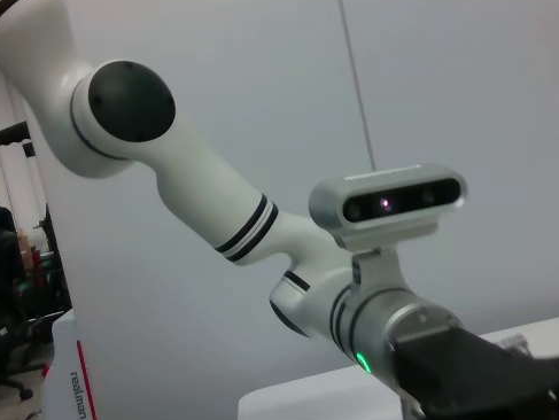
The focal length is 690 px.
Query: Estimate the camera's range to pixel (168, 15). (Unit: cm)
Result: 83.3 cm
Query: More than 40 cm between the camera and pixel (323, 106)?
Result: Yes
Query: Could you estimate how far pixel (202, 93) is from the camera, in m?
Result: 0.844 m
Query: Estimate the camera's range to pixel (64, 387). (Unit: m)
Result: 2.055 m
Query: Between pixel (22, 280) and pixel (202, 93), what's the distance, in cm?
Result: 366.8 cm
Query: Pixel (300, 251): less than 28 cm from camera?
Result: No
